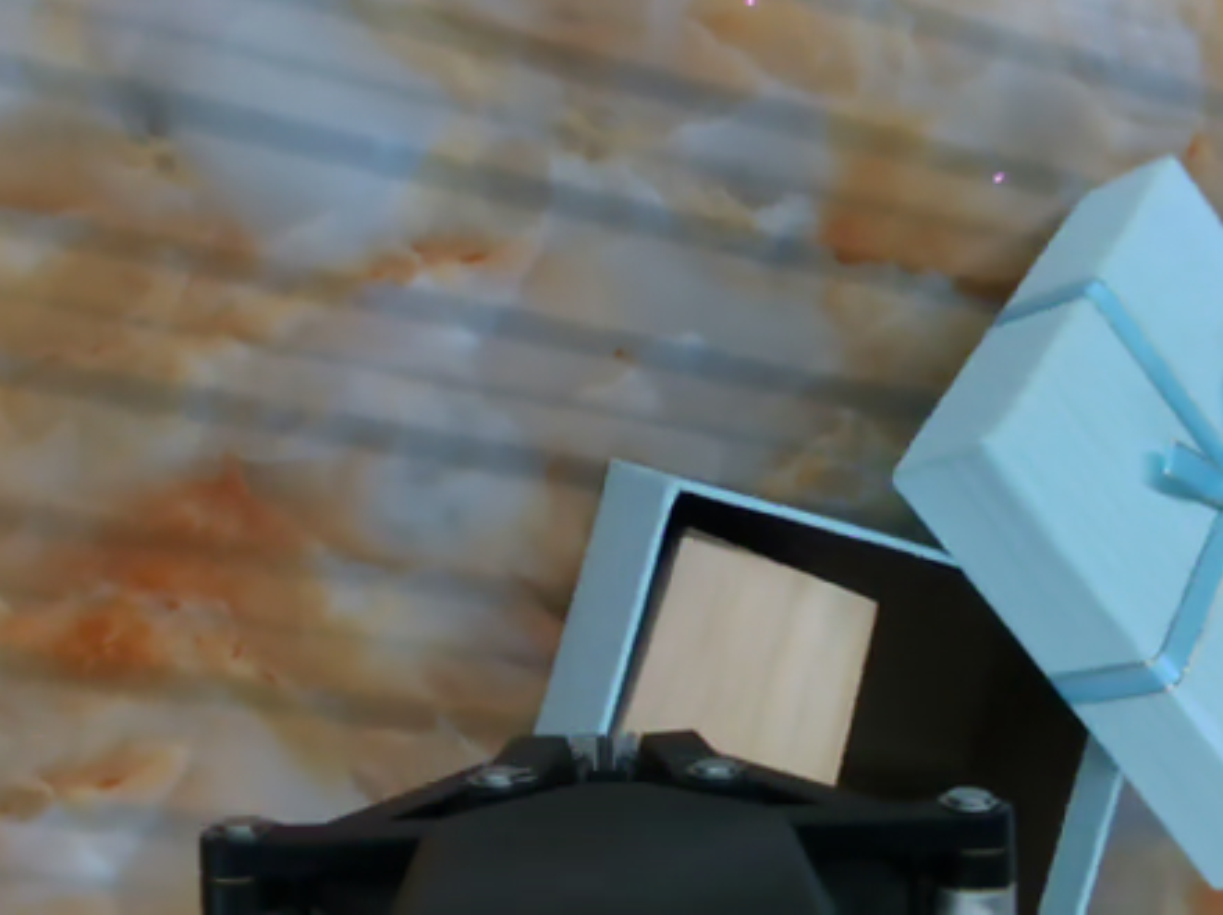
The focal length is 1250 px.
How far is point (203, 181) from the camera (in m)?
0.349
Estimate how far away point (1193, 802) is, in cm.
32.3
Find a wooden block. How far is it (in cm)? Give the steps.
Location: (750, 675)
Endpoints: (651, 629), (857, 684)
Apparent size = sqrt((857 - 651)^2 + (684 - 629)^2) = 213 px
Actual size: about 5.8 cm
Depth = focal length * actual size / apparent size = 1250 * 5.8 / 213 = 34.0 cm
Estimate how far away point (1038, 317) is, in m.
0.338
